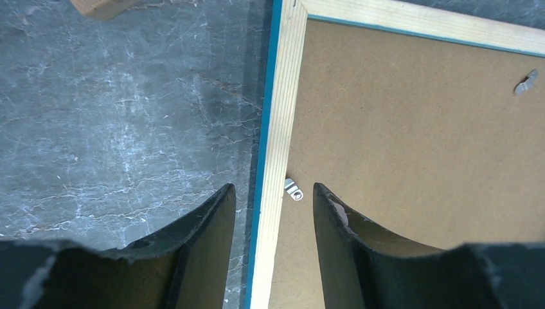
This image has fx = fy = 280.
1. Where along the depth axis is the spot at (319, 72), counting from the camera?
173 millimetres
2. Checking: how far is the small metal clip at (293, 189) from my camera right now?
196 millimetres
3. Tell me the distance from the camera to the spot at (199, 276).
78 millimetres
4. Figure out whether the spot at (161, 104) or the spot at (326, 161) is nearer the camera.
the spot at (161, 104)
